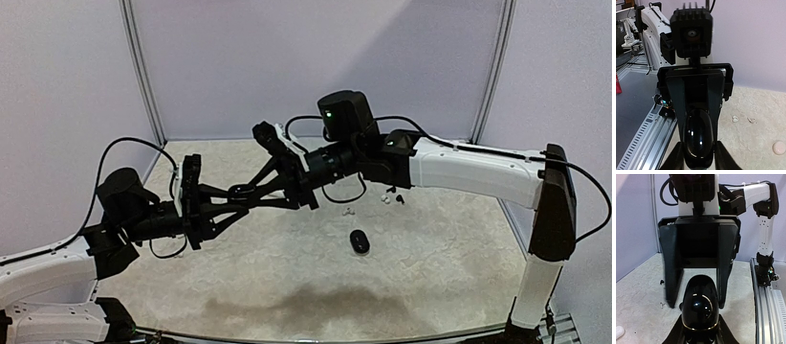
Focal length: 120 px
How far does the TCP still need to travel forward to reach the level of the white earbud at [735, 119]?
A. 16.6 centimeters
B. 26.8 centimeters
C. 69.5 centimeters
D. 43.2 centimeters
B
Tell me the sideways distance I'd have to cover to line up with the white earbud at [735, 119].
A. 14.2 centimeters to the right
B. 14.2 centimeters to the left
A
